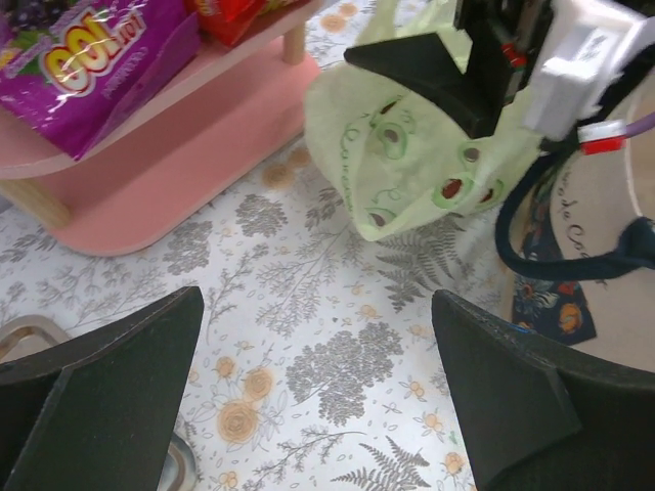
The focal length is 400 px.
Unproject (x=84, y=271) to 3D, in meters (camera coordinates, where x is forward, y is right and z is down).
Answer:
(0.449, -0.265, 0.025)

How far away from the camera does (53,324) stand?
1.371 ft

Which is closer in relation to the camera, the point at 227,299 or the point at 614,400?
the point at 614,400

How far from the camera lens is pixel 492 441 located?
3.85 inches

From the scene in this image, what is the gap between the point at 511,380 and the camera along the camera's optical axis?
0.290ft

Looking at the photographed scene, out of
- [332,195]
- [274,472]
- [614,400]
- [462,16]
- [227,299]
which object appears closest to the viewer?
[614,400]

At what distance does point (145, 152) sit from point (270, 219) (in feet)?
0.558

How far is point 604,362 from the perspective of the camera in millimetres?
82

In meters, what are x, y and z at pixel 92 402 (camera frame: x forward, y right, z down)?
(0.079, -0.045, 0.031)

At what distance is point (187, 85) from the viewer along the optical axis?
32.0 cm

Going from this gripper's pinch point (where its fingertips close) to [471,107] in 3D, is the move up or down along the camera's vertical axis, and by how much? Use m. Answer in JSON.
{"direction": "up", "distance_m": 0.112}

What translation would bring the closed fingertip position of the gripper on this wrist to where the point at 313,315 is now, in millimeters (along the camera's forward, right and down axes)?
(297, -5, 56)

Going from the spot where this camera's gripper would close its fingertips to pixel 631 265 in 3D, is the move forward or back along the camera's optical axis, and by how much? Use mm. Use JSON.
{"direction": "forward", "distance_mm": 74}

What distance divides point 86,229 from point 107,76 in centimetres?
24.0

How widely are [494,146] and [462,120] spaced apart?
0.305 ft

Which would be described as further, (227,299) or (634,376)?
(227,299)

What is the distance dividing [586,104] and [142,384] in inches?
8.33

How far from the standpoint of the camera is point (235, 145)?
0.492 meters

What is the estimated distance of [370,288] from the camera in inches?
18.18

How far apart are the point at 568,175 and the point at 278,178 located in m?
0.316

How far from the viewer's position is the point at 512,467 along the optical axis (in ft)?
0.287

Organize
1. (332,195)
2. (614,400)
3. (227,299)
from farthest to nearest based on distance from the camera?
(332,195) > (227,299) > (614,400)

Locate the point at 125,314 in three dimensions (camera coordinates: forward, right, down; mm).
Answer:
(434, -211, 71)

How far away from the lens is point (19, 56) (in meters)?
0.238

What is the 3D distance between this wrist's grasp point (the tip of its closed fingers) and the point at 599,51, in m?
0.165

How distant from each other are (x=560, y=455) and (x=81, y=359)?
9.3cm
